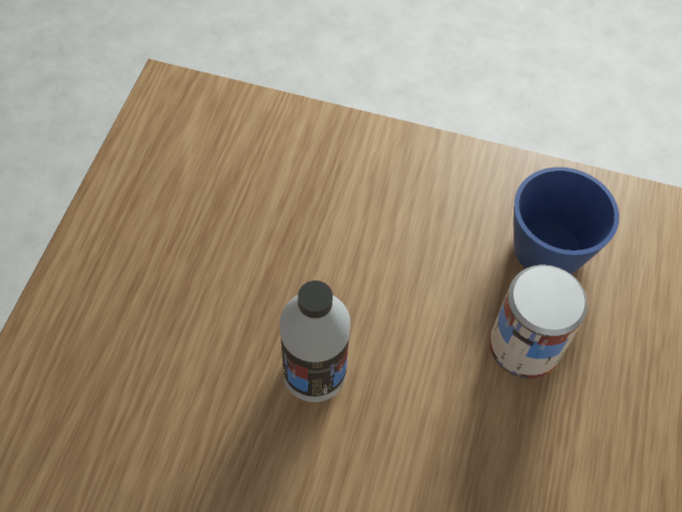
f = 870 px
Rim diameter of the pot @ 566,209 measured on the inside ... 0.10 m
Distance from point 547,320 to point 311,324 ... 0.22 m
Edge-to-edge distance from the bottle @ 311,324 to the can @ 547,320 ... 0.15 m
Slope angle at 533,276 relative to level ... 0°
